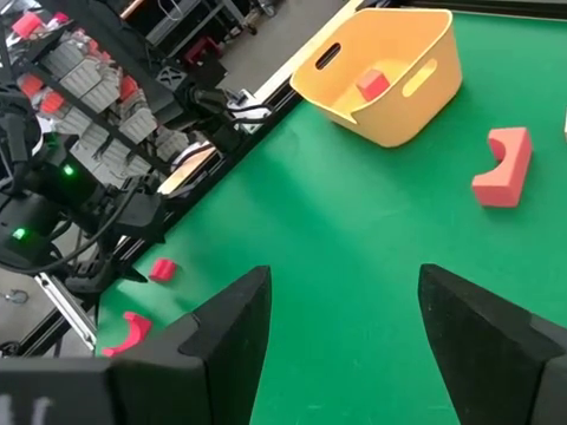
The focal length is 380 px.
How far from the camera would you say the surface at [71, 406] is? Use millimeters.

That's 38mm.

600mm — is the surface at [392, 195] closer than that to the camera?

Yes.

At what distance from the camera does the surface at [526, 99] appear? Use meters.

0.351m.

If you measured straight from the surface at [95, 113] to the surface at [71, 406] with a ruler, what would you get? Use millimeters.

Around 2770mm.

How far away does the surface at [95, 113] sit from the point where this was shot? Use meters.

I'd say 2.472m.

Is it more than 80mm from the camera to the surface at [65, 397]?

No.

